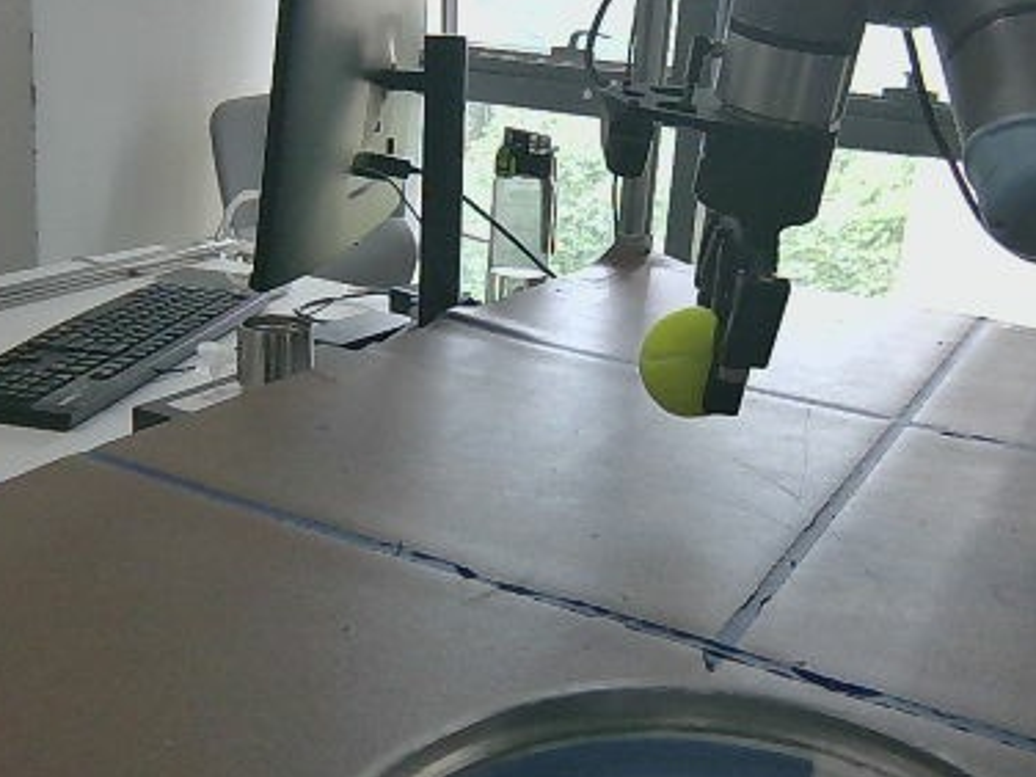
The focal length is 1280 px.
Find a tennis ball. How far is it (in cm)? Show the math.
Location: (679, 343)
Edges: (665, 409), (685, 309)
Span in the image = √((685 - 665)² + (409 - 309)²) = 102 px
Actual span ≈ 5.6 cm
Distance = focal length × actual span / span in the image = 1280 × 5.6 / 102 = 70.3 cm
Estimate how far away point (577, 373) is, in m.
1.00
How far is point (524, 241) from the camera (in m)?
1.41
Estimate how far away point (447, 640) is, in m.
0.58
